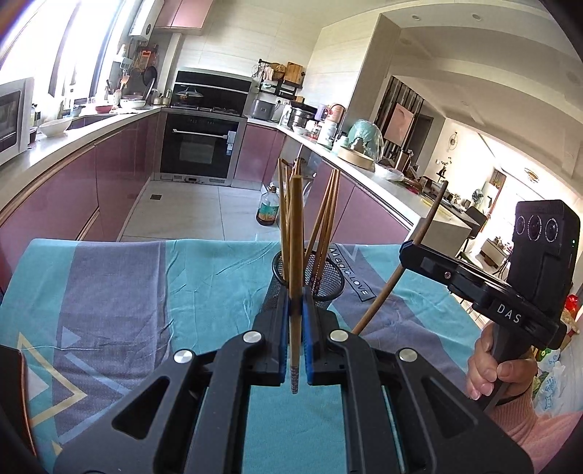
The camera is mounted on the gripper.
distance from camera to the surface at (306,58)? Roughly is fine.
Approx. 216 centimeters.
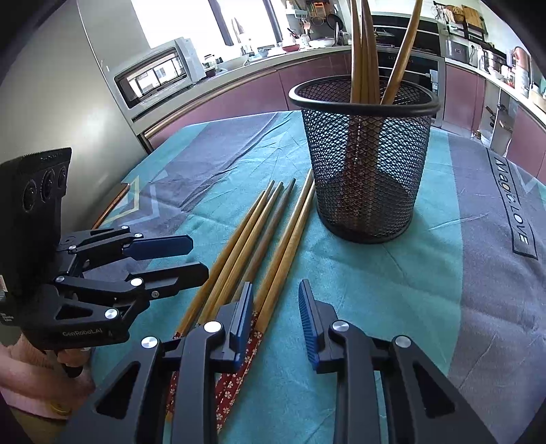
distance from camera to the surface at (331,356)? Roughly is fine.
Approx. 7 centimeters.
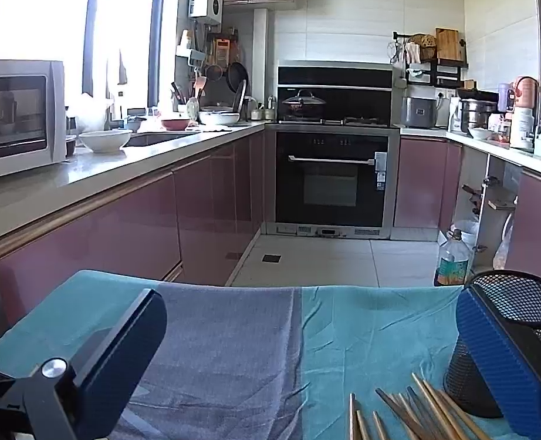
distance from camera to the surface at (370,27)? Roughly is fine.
Approx. 245 centimeters.
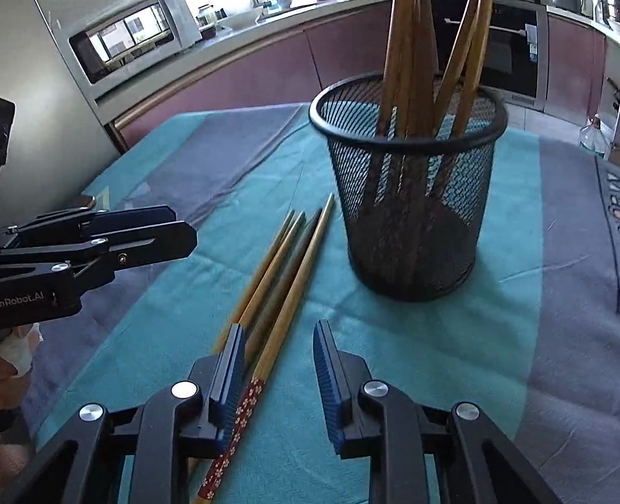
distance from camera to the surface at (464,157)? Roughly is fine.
Approx. 9 centimeters.
